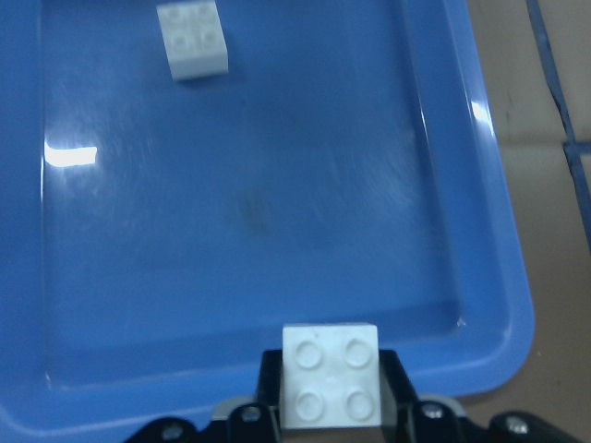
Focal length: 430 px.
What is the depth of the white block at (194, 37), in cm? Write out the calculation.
True size: about 3.1 cm
Edge pixels: (165, 44), (222, 32)
Size in pixels = sqrt((222 - 165)^2 + (44 - 32)^2) = 58 px
Depth = focal length * true size / size in pixels = 430 * 3.1 / 58 = 23.0 cm
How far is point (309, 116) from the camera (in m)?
0.25
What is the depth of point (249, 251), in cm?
23.2
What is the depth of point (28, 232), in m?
0.21
